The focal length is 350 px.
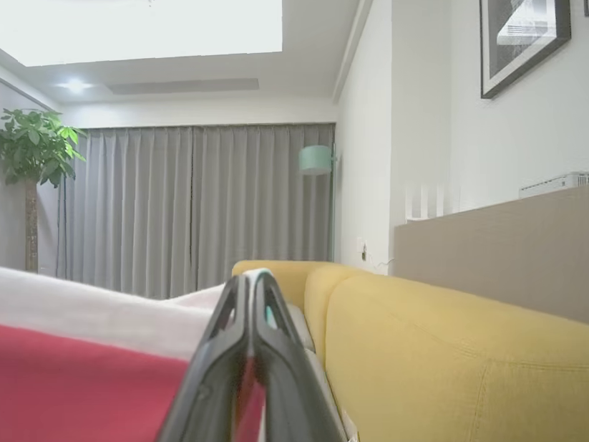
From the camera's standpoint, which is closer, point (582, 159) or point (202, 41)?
point (582, 159)

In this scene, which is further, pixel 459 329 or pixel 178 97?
pixel 178 97

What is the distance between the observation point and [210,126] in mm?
3812

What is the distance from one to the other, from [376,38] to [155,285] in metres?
3.00

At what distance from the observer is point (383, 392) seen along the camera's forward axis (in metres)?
0.64

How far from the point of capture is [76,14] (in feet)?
7.72

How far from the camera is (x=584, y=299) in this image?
623 mm

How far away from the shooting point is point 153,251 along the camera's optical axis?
3682 millimetres

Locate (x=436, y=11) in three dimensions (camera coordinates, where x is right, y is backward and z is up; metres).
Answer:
(0.675, -1.873, 0.999)

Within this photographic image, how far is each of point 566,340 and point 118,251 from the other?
12.942 feet

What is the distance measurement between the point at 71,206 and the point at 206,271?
1.71m

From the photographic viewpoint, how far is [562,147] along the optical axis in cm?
109.1

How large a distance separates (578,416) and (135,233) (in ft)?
12.77

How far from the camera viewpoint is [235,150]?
3.85 m

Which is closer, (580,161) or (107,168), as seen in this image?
(580,161)

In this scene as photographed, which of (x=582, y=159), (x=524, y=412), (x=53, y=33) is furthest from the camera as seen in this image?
(x=53, y=33)

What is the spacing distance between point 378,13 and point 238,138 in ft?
6.67

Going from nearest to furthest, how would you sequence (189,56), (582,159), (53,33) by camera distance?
(582,159) → (53,33) → (189,56)

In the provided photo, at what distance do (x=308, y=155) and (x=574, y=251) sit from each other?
2.69 m

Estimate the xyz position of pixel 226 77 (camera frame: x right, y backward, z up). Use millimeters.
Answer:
(-656, -3459, 1370)

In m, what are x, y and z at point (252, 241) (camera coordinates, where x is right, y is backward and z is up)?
(-0.445, -3.747, -0.222)

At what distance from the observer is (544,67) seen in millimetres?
1186

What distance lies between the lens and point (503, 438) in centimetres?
38.0
